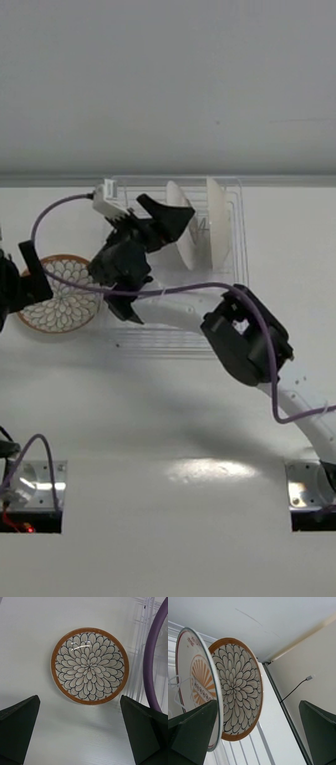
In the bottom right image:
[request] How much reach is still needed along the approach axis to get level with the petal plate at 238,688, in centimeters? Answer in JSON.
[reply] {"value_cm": 10.3}
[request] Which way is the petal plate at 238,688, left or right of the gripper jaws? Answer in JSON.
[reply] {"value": "left"}
